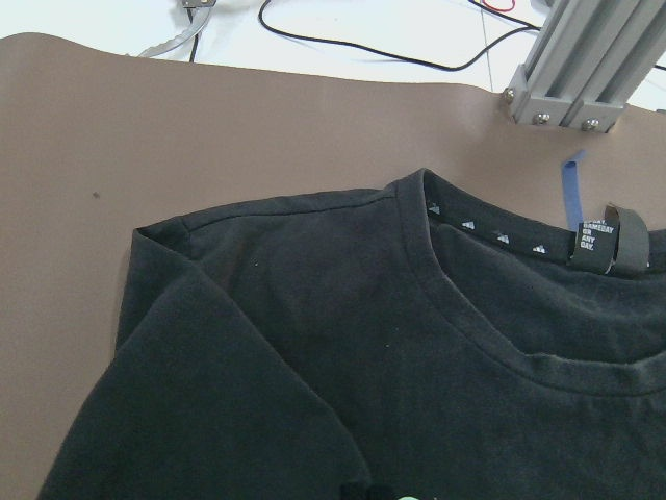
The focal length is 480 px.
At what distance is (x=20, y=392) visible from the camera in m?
0.217

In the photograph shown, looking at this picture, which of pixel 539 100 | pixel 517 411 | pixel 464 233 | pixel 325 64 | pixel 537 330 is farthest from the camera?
pixel 325 64

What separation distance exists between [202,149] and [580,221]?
232mm

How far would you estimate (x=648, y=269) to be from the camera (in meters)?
0.268

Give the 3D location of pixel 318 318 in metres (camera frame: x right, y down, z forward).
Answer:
(-0.007, 0.032, 0.238)

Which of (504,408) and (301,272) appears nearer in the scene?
(504,408)

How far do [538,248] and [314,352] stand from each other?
14.0 cm

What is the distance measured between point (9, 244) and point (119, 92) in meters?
0.120

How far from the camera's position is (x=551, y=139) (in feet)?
1.027

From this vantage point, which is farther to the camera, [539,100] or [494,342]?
[539,100]

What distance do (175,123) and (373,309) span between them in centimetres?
17.3

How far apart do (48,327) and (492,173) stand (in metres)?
0.260

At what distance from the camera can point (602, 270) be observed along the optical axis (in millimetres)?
264

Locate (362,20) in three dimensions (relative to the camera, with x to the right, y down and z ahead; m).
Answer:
(0.032, -0.259, 0.538)

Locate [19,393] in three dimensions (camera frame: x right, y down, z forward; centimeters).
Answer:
(-14.1, 6.3, 21.7)

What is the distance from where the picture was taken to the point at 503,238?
27.3cm

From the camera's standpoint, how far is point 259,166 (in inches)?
11.50

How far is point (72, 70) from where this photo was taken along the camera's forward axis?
0.319m

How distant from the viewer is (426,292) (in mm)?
248

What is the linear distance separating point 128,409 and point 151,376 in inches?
0.65

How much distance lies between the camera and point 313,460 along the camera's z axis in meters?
0.208

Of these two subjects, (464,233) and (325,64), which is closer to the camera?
(464,233)

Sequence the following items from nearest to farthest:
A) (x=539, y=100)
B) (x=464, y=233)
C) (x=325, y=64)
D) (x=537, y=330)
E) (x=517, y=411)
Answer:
(x=517, y=411) → (x=537, y=330) → (x=464, y=233) → (x=539, y=100) → (x=325, y=64)
